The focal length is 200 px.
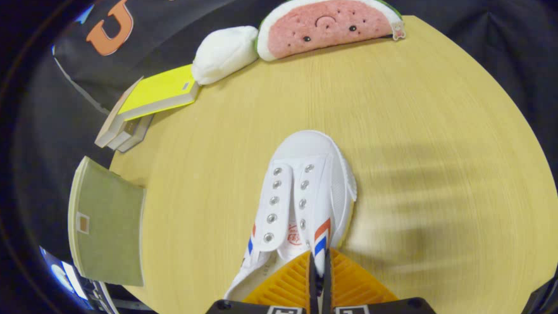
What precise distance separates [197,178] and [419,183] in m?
0.31

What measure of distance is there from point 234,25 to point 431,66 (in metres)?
0.60

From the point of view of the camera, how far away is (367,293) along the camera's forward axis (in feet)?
0.24

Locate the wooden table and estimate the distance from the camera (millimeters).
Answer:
(448,144), 157 millimeters

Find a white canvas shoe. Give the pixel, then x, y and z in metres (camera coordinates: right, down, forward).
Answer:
(302,195), at (0.019, 0.035, 0.161)

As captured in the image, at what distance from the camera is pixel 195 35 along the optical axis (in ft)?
1.81

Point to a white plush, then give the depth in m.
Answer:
(225,54), 0.383 m

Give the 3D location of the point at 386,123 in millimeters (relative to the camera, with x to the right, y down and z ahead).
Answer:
(120, -46, 207)

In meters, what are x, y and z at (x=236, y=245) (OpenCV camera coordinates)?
(-0.057, 0.120, 0.222)

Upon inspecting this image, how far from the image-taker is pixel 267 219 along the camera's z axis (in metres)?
0.16

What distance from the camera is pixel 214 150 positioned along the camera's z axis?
1.090 ft

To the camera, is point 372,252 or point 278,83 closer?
point 372,252

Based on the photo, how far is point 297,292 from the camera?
0.08 m

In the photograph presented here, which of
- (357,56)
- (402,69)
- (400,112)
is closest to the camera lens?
(400,112)

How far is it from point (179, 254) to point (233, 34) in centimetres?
50.0

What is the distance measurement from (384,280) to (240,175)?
0.22 metres

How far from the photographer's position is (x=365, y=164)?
19.5 cm

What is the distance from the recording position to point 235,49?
1.242 feet

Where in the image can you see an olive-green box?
(105, 224)

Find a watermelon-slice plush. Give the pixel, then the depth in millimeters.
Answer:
(327, 24), 281 millimeters

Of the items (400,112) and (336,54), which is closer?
(400,112)

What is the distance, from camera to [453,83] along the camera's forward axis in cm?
18.2
